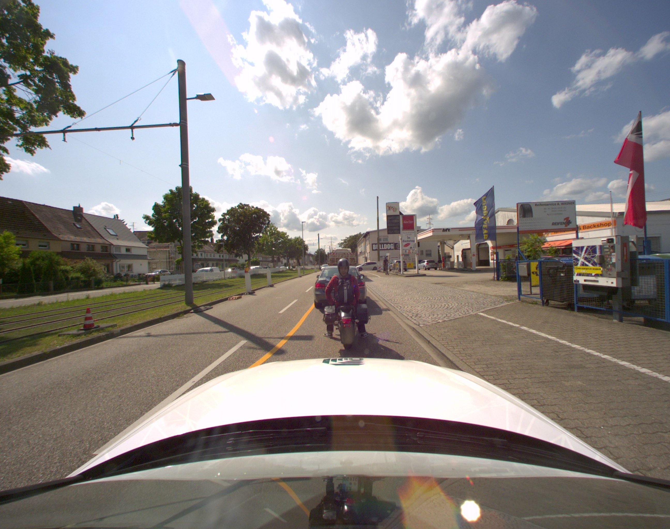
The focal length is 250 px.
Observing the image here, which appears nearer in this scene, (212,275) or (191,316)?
(191,316)

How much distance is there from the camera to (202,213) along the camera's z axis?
24469 mm

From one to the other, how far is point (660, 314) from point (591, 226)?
2475 centimetres

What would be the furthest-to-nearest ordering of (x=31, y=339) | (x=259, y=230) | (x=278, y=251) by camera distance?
1. (x=278, y=251)
2. (x=259, y=230)
3. (x=31, y=339)

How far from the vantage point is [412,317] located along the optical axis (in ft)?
22.0

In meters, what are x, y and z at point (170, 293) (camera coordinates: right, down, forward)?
(-11.56, 2.04, 17.17)

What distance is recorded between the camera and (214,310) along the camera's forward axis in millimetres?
9429

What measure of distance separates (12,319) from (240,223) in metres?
34.0

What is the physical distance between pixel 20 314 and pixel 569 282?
19130 millimetres

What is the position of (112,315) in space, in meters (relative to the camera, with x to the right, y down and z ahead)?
(-8.29, 1.89, 9.16)

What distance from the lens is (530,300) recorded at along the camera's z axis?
8.48 m

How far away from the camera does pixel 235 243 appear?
124 ft

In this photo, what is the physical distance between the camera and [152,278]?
113 ft

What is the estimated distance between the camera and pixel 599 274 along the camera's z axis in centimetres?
534

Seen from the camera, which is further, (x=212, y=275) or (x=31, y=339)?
(x=212, y=275)

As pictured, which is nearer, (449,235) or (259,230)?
(449,235)

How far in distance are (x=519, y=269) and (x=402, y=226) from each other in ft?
58.8

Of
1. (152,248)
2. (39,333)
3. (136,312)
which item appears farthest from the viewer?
(152,248)

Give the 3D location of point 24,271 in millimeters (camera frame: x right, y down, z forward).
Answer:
(-27441, 763, 21798)

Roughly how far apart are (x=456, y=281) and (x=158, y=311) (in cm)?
1565

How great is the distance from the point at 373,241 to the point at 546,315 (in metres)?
44.1

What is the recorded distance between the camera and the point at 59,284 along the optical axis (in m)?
20.8

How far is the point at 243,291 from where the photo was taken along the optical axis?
605 inches
